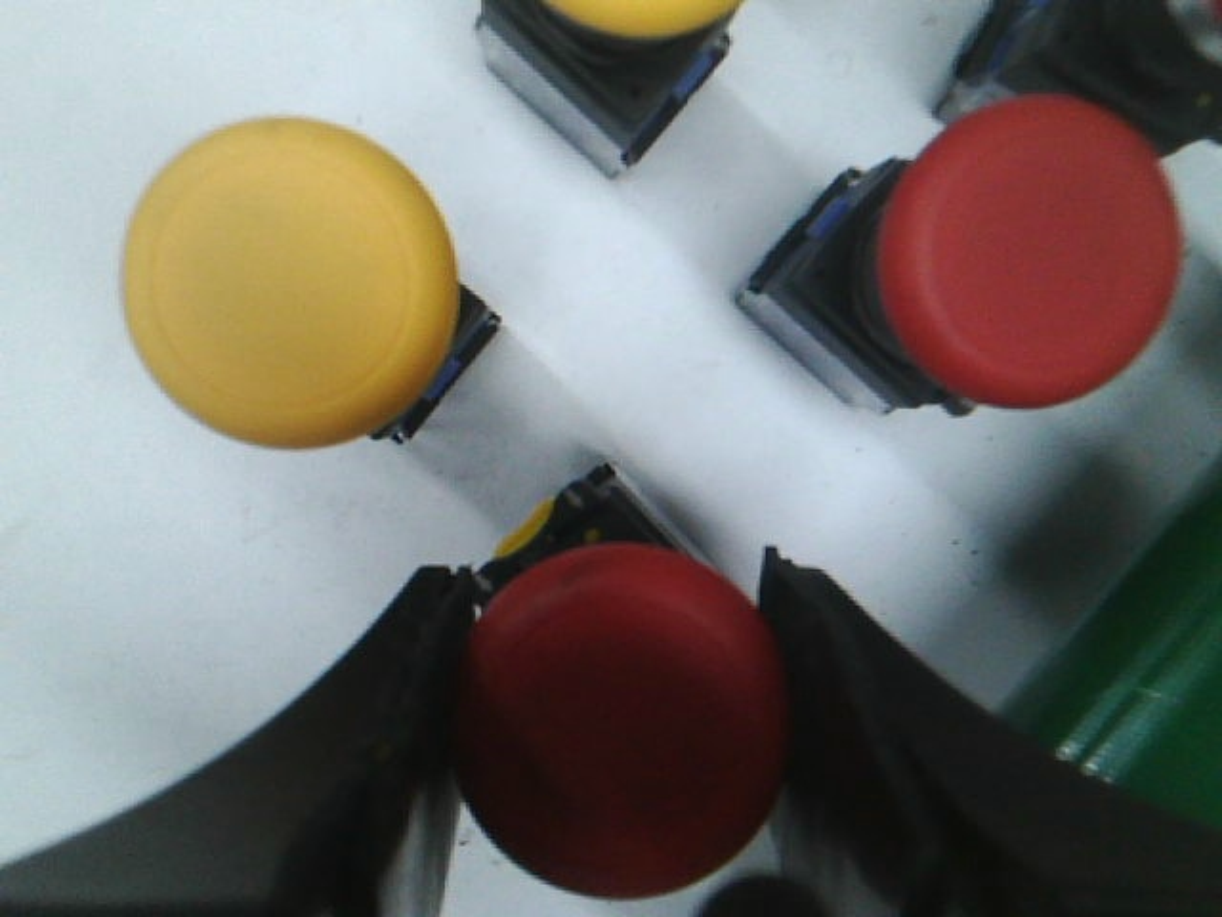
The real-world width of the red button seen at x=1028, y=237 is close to 37 mm.
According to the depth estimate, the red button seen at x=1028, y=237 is 116 mm from the camera.
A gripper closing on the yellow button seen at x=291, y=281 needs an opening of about 37 mm.
